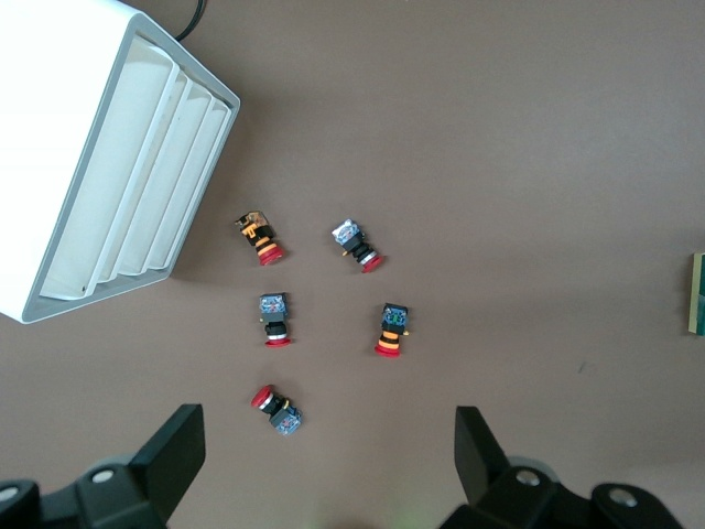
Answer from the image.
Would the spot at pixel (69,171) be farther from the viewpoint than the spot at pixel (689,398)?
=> No
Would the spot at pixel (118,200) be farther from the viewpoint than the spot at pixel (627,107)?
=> No
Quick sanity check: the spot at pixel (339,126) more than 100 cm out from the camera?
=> No
